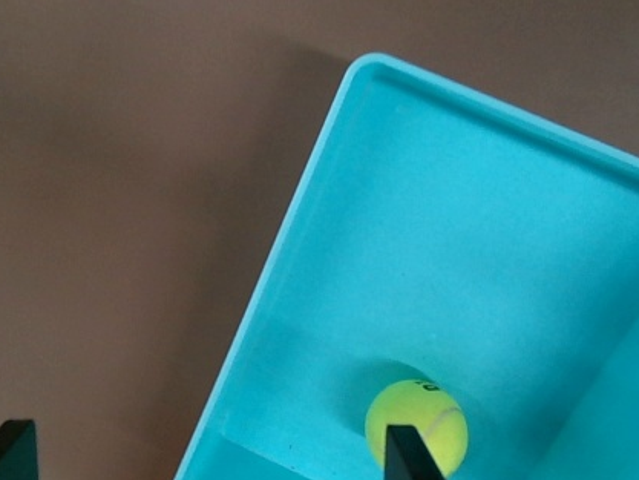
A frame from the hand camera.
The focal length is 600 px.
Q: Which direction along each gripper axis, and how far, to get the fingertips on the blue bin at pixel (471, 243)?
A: 15.0 centimetres right, 2.1 centimetres up, 21.4 centimetres forward.
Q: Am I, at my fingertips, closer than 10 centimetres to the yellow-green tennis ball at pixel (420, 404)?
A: No.
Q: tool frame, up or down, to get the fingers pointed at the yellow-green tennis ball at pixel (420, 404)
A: Down.
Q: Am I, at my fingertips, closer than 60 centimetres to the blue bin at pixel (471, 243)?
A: Yes.
